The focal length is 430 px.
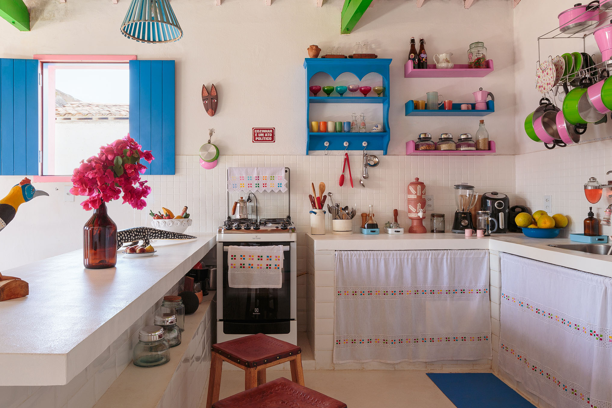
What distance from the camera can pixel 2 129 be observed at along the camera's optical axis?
3.67 m

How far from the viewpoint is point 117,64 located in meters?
3.86

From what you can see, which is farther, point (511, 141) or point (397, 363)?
point (511, 141)

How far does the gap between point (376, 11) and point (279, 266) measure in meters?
2.48

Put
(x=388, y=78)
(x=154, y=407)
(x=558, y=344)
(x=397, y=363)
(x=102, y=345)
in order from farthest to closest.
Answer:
(x=388, y=78)
(x=397, y=363)
(x=558, y=344)
(x=154, y=407)
(x=102, y=345)

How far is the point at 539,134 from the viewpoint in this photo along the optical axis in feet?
10.5

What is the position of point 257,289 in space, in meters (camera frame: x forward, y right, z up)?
(3.23, -0.36, -0.64)

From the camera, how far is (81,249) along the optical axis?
2886mm

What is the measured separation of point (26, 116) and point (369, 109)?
303cm

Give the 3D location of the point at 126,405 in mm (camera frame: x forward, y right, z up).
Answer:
(1464, -614, -688)

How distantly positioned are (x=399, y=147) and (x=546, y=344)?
2022mm

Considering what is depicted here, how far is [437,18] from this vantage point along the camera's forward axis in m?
3.96

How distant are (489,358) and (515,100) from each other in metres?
2.29

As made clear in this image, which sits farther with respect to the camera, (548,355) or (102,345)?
(548,355)

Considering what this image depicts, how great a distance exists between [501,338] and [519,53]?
2.50m

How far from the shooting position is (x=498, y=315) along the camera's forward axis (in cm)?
306

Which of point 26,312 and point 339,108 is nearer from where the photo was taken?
point 26,312

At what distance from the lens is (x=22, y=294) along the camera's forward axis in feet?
4.02

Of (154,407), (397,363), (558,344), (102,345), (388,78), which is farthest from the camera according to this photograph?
(388,78)

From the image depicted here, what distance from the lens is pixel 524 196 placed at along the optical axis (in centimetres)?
387

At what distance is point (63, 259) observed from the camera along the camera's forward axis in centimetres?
202

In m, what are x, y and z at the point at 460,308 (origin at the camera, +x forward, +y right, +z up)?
(3.16, 1.11, -0.75)

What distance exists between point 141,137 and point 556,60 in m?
3.24
